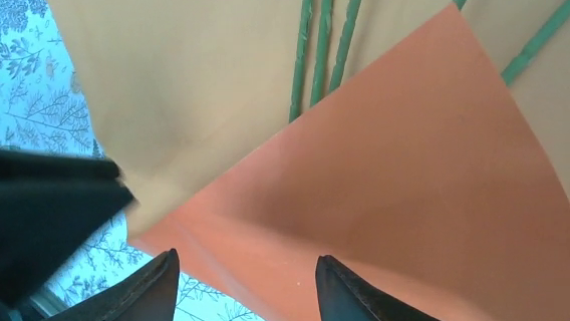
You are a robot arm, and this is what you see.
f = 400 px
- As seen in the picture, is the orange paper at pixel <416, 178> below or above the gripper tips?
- Above.
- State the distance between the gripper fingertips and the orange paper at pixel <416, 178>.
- 3.4 in.
